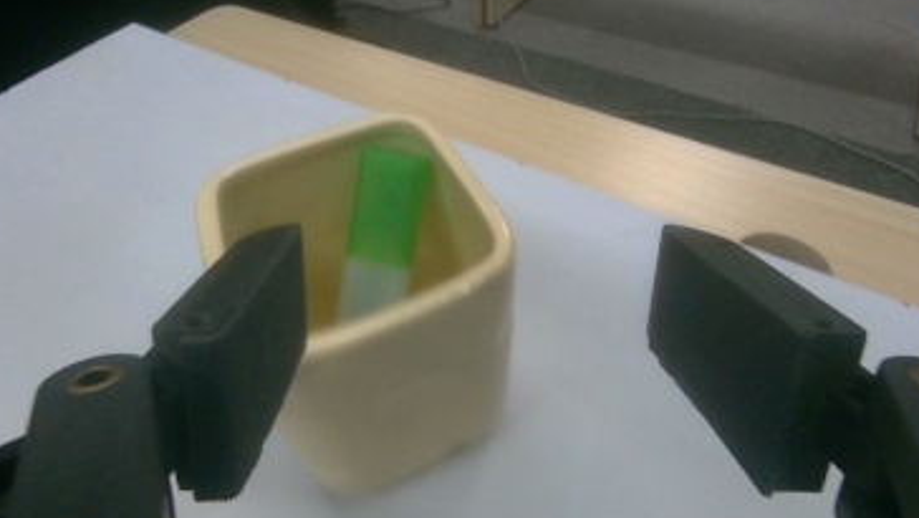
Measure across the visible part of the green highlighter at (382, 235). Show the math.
Real size ≈ 2.2 cm
Opposite edges: (349, 231), (416, 241)
Apparent size = √((416 − 349)² + (241 − 231)²) = 68 px
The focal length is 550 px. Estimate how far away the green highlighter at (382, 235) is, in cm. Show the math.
Distance = focal length × real size / apparent size = 550 × 2.2 / 68 = 17.8 cm
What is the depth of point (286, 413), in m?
0.15
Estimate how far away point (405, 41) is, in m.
1.81
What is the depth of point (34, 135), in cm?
38.8
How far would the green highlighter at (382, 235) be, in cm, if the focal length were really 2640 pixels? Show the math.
Distance = focal length × real size / apparent size = 2640 × 2.2 / 68 = 85.4 cm
